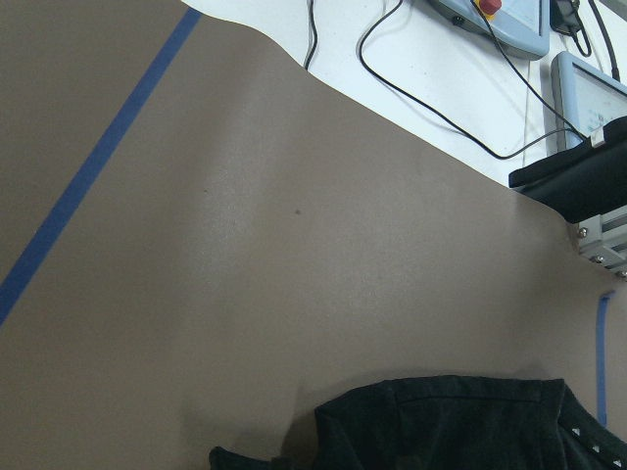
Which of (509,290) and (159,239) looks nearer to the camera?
(159,239)

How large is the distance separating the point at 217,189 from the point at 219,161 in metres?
0.021

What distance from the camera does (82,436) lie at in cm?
21.2

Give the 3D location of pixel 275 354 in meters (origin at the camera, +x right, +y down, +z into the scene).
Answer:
(-0.022, 0.068, 0.263)

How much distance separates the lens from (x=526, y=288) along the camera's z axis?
366mm

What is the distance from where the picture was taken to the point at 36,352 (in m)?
0.216

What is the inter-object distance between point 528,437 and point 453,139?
0.360 meters

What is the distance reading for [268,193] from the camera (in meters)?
0.300

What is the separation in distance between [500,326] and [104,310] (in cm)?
27.0

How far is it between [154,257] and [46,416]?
0.092m

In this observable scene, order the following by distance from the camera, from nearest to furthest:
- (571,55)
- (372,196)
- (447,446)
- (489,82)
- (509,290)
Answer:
(447,446)
(372,196)
(509,290)
(489,82)
(571,55)

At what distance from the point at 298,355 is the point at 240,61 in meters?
0.211

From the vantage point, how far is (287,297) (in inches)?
10.99

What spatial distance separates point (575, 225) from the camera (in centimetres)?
40.9

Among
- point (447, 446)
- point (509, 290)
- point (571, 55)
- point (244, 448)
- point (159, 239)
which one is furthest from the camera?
point (571, 55)

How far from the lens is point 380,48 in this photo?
22.30 inches

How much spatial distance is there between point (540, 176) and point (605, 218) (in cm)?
7.1

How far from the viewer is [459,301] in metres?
0.333

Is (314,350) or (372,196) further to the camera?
(372,196)

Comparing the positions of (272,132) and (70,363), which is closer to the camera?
(70,363)

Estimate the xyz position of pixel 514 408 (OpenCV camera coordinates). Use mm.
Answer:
(138, 118, 313)

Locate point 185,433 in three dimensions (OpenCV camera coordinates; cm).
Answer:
(-6.5, 9.9, 23.0)

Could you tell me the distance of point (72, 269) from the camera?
23.5 centimetres
